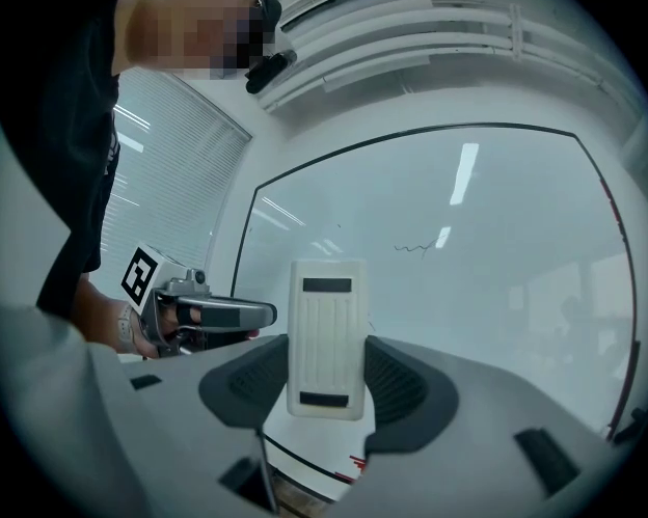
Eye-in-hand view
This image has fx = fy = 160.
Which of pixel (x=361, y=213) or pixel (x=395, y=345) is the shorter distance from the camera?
pixel (x=395, y=345)
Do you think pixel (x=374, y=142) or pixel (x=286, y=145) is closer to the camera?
pixel (x=374, y=142)
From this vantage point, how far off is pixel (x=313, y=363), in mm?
About 99 millimeters.
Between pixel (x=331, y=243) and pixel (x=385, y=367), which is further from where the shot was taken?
Pixel (x=331, y=243) is the farther one.
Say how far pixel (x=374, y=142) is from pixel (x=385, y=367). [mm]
Just about 509 millimeters.
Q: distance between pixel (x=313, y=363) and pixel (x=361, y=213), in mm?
I get 313 millimeters.
